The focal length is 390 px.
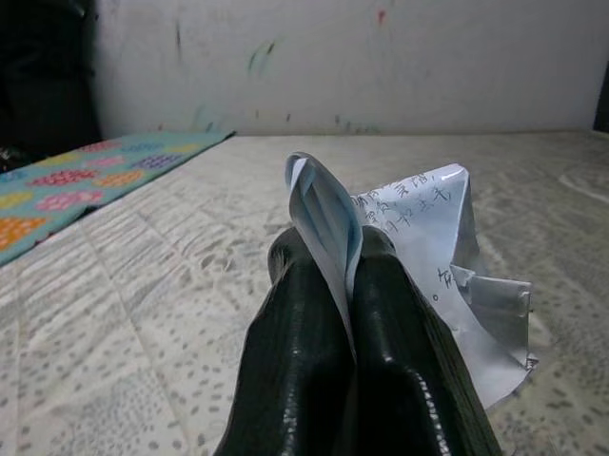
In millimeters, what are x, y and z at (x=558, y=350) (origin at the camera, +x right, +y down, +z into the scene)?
(226, 110, 343)

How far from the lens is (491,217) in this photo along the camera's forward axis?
640mm

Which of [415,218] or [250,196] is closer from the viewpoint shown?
[415,218]

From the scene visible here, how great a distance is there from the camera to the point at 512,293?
11.2 centimetres

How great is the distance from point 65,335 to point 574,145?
125.7 centimetres

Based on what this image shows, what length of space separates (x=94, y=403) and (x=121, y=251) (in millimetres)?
307

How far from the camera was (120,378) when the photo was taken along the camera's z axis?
337 millimetres

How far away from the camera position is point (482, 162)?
3.148 feet

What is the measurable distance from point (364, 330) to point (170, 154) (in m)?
1.214

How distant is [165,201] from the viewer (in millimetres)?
792

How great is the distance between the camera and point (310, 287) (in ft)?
0.210

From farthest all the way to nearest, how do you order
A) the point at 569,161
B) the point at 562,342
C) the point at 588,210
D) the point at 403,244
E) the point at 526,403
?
the point at 569,161
the point at 588,210
the point at 562,342
the point at 526,403
the point at 403,244

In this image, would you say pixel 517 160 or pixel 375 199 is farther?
pixel 517 160

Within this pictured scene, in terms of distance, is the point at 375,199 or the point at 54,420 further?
the point at 54,420

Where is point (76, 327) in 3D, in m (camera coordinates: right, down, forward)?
(-0.238, 0.108, 0.411)

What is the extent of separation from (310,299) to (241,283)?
16.61 inches

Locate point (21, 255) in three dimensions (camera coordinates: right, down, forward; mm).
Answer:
(-424, 45, 588)

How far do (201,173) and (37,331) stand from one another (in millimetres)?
620

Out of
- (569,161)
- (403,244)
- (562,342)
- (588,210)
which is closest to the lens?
(403,244)

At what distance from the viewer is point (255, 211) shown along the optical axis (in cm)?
71.0

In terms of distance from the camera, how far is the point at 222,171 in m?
0.990

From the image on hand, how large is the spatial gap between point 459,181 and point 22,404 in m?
0.372

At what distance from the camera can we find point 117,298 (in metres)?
0.459
